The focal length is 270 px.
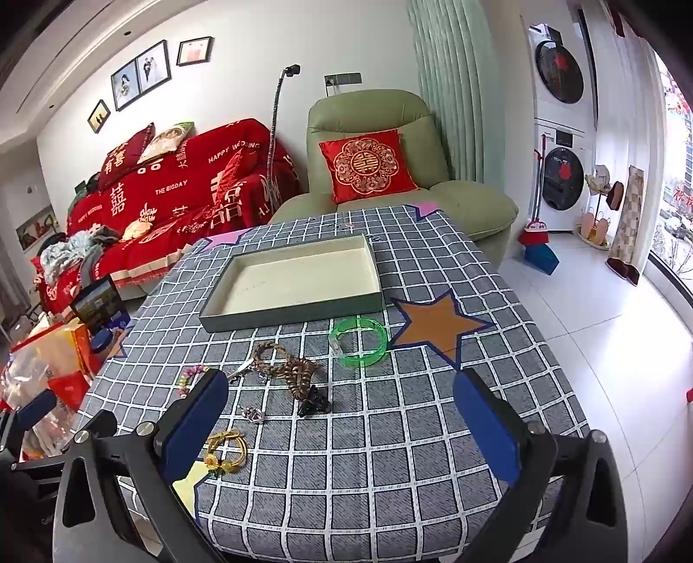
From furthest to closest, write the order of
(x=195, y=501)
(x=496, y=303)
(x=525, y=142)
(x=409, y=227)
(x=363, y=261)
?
(x=525, y=142) > (x=409, y=227) > (x=363, y=261) > (x=496, y=303) > (x=195, y=501)

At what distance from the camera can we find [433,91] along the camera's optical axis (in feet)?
3.986

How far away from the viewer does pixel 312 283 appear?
1.550 ft

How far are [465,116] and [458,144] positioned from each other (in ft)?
0.615

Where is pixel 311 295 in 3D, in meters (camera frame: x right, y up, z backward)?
(-0.046, 0.001, -0.442)

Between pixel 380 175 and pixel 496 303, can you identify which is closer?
pixel 496 303

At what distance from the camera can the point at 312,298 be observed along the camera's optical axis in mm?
434

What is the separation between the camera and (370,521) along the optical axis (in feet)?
0.561

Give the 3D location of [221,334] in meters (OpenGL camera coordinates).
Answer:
(-0.189, -0.062, -0.396)

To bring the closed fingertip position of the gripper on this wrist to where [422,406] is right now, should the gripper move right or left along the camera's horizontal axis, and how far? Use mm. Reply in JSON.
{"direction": "right", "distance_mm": 88}

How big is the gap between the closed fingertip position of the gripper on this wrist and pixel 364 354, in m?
0.206

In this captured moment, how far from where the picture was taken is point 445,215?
2.117 feet

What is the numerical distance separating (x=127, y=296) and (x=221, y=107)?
60.26 inches

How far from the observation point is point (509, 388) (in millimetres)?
249

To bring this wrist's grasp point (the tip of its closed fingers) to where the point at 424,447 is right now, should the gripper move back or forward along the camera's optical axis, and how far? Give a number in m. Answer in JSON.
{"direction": "forward", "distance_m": 0.092}

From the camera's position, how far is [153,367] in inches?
13.92

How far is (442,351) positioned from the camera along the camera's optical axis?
31.2cm

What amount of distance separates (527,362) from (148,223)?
2188 mm

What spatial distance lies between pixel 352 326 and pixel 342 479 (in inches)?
8.24

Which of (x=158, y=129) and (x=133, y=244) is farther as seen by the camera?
(x=158, y=129)

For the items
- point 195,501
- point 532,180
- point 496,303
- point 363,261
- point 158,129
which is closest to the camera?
point 195,501

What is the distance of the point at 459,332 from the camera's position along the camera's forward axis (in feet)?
1.085

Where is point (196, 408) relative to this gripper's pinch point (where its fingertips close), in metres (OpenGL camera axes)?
(-0.051, -0.003, 0.051)

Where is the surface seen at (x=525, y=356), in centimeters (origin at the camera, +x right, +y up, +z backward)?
(23.8, -7.7, -27.5)

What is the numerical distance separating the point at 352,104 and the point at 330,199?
0.634 meters

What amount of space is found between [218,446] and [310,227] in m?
0.563
